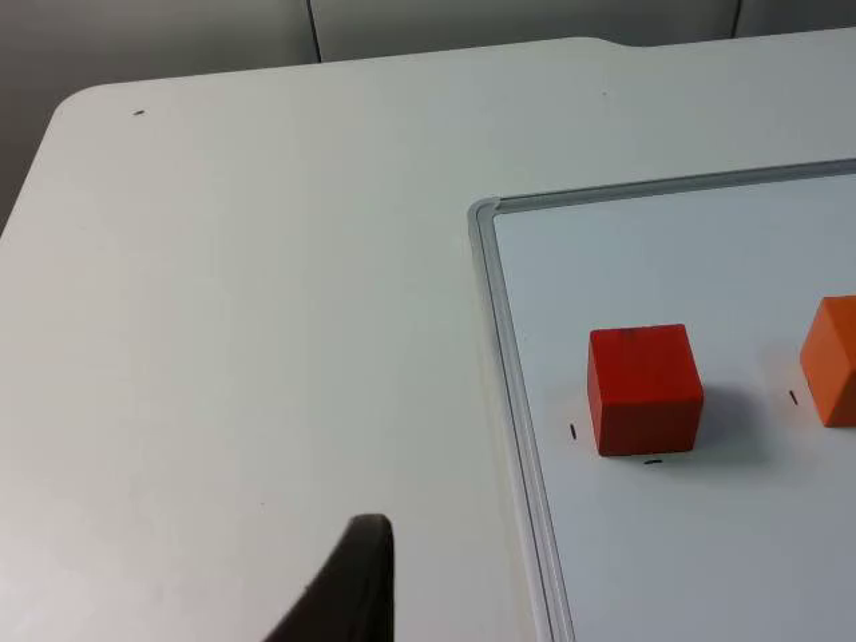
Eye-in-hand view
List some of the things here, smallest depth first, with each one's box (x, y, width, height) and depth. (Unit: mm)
- red cube: [587, 325, 117, 131]; 411 mm
- whiteboard: [491, 174, 365, 468]; 413 mm

